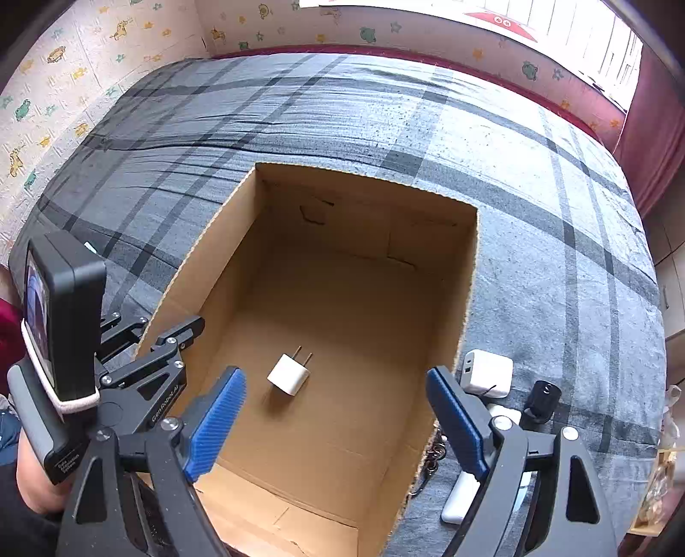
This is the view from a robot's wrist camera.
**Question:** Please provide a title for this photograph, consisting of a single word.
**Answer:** Unpacking

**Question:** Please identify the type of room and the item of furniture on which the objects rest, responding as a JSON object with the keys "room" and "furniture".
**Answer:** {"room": "bedroom", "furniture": "bed"}

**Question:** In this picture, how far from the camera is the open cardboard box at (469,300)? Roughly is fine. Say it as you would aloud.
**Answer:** six inches

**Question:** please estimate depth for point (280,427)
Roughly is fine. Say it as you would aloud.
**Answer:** nine inches

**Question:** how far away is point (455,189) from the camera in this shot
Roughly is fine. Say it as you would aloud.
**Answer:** thirteen inches

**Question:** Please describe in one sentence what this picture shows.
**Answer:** A gripper with blue pads is positioned over an open cardboard box containing a white plug adapter, with several other small items lying beside the box on a grey plaid bedspread.

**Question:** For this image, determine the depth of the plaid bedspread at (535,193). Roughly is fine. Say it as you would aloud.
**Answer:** thirteen inches

